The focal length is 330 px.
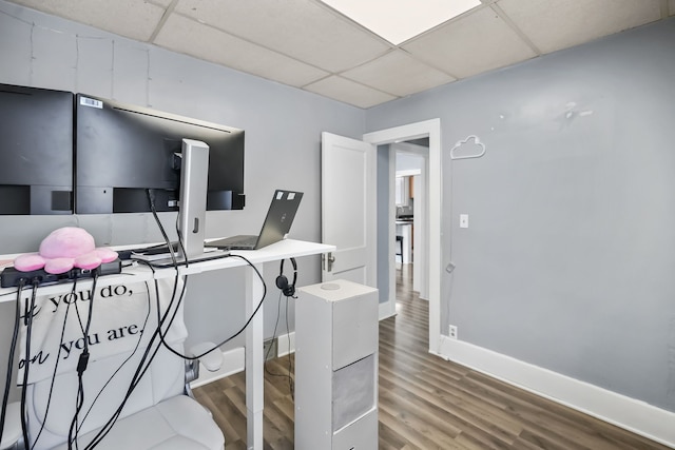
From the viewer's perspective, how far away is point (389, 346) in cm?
306

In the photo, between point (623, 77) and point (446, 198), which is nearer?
point (623, 77)

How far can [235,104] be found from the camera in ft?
8.32

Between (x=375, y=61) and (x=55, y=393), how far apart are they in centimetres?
251

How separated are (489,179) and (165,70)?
97.8 inches

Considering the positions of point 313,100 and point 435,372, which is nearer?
point 435,372

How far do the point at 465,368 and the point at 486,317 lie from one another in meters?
0.45

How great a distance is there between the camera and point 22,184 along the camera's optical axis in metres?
0.88

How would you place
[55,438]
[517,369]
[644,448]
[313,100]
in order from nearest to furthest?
[55,438] < [644,448] < [517,369] < [313,100]

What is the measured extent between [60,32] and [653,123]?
342cm

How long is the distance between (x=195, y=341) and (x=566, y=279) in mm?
2638

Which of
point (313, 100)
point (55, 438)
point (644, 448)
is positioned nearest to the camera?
point (55, 438)

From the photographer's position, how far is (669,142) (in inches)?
72.6

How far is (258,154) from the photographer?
2.67 metres

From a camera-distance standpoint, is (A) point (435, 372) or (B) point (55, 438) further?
(A) point (435, 372)

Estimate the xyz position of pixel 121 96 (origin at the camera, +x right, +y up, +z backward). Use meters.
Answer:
(-1.34, 0.80, -2.03)

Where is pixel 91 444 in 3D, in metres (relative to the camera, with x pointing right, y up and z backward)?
(-0.83, -0.74, -1.09)

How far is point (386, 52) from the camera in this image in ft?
7.29

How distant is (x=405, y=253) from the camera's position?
7137mm

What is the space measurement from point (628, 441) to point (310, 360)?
191 cm

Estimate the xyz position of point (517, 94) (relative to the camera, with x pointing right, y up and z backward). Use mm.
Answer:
(1330, 967, -2410)

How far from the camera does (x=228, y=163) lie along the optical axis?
1.36 meters

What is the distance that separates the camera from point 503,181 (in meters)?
2.49
